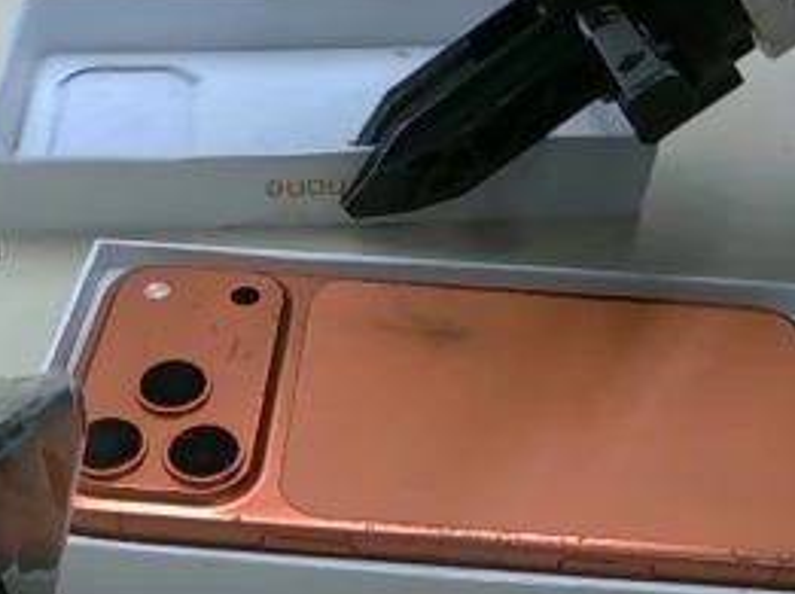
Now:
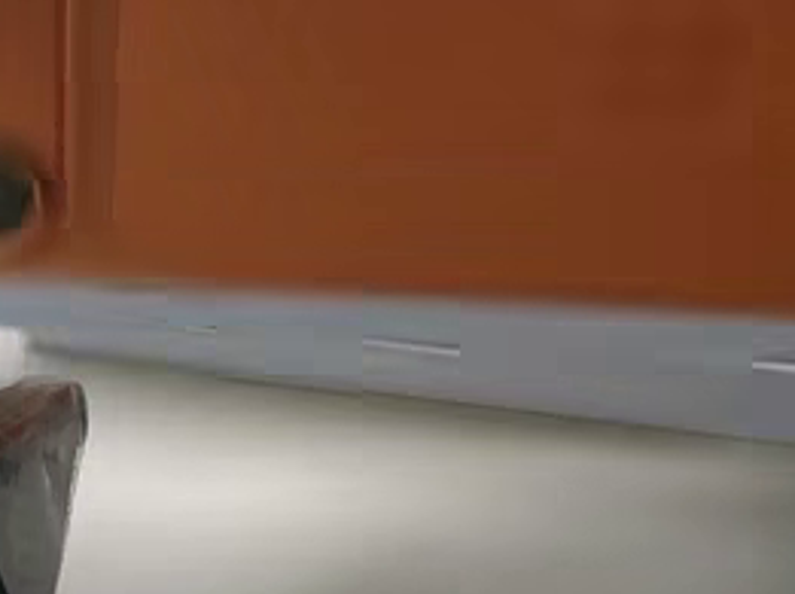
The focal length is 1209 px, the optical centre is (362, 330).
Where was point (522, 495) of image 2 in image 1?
out of view
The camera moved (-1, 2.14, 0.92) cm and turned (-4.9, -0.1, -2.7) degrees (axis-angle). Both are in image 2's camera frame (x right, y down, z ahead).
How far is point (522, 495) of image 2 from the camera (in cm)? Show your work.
Match in image 1: out of view, so can't triangulate
Depth by eye: about 21.4 cm
